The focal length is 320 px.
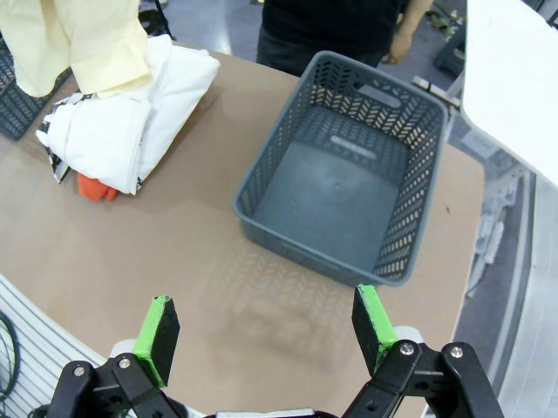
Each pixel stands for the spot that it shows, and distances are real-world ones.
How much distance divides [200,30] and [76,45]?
5.950 feet

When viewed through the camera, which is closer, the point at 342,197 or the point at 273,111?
the point at 342,197

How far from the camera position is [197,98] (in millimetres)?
479

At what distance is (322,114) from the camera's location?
549 mm

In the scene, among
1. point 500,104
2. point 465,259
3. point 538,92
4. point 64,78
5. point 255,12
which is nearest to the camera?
point 465,259

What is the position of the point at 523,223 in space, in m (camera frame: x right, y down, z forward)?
(1.442, 0.033, 1.482)

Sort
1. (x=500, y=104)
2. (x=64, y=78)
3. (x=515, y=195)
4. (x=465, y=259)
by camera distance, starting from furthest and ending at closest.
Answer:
(x=515, y=195) → (x=500, y=104) → (x=64, y=78) → (x=465, y=259)

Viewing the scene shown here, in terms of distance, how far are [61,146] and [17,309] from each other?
0.29 metres

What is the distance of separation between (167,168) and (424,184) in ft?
1.29

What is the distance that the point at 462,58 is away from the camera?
172.3cm

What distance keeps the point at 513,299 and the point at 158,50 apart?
1834 mm

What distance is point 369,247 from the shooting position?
1.561 feet

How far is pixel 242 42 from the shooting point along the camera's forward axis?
1.76 meters

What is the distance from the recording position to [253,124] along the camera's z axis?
535 mm

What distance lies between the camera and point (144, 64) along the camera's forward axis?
0.39 metres

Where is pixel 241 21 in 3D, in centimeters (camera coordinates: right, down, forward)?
(-25.1, -132.0, 183.9)

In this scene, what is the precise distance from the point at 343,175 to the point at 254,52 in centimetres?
155.3

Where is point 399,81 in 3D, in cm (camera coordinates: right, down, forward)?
(18.5, -21.0, 43.5)

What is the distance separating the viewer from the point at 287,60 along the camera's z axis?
78.9 centimetres

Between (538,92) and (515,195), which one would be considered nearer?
(538,92)

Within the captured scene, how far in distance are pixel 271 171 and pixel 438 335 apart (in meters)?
0.37

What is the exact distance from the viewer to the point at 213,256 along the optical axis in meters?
0.46

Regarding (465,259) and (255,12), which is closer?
(465,259)
